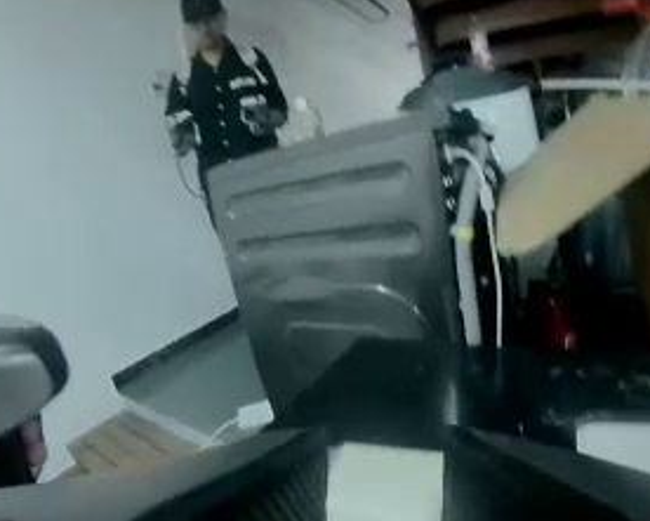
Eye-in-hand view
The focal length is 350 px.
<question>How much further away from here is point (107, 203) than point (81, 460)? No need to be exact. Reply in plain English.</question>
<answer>by 42 cm</answer>
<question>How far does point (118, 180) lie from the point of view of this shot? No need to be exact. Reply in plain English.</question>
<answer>The depth is 176 cm.</answer>
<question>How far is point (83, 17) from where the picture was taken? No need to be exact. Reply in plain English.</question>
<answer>About 154 cm.</answer>
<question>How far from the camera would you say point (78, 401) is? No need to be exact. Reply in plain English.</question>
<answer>That's 152 cm.</answer>
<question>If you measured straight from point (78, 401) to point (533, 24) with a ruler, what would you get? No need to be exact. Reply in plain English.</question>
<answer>303 cm or so.</answer>
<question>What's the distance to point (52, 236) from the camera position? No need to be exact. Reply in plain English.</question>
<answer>That's 152 cm.</answer>
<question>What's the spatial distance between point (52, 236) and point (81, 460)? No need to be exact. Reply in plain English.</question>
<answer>Approximately 100 cm.</answer>
